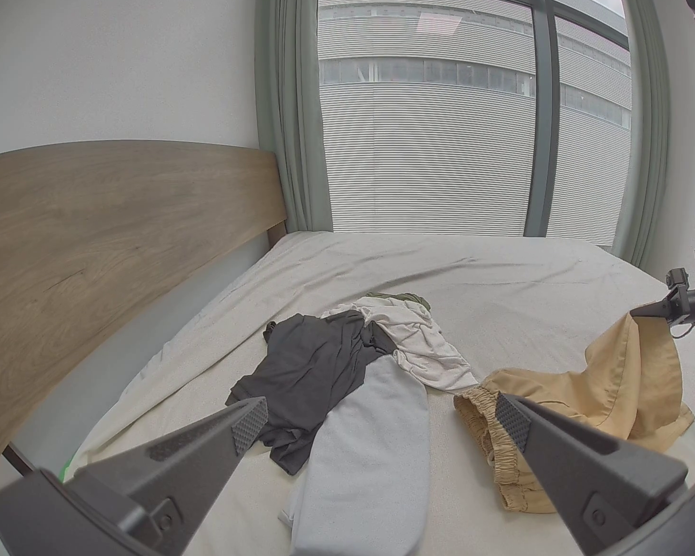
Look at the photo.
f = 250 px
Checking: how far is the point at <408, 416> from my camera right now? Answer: 34.9 cm.
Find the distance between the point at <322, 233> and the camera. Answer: 137.3 cm.
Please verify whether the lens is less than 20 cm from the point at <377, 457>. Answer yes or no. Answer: No.
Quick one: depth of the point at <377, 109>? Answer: 126.1 cm.
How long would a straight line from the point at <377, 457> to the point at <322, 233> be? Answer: 120.6 cm.
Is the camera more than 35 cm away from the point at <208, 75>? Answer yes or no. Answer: Yes.
